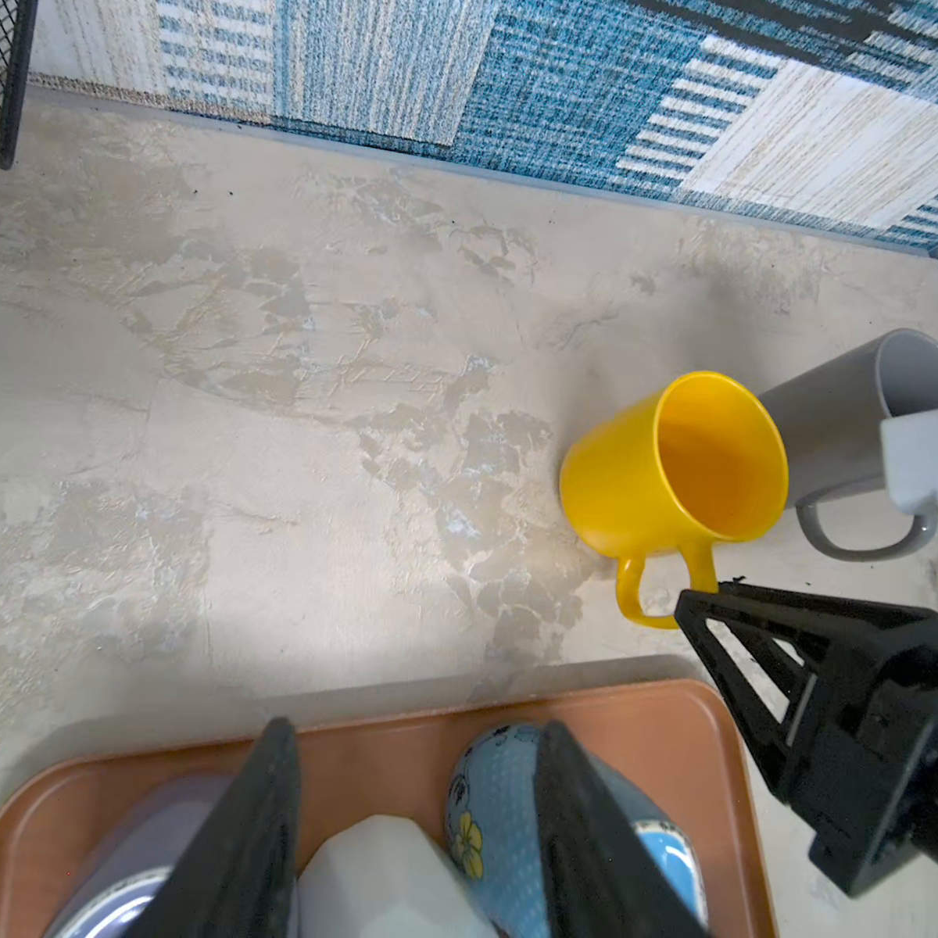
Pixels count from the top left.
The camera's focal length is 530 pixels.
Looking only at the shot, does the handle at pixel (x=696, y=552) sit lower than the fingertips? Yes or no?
No
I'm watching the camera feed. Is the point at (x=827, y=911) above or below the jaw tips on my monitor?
Below
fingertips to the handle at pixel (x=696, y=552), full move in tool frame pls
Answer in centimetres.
Right: 13.0 cm / down: 6.8 cm / forward: 14.6 cm
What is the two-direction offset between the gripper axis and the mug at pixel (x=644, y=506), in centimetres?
Right: 10.7 cm / down: 5.2 cm
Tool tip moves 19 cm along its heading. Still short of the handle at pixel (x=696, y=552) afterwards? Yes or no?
No
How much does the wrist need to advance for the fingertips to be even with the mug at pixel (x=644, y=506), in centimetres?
Around 16.0 cm
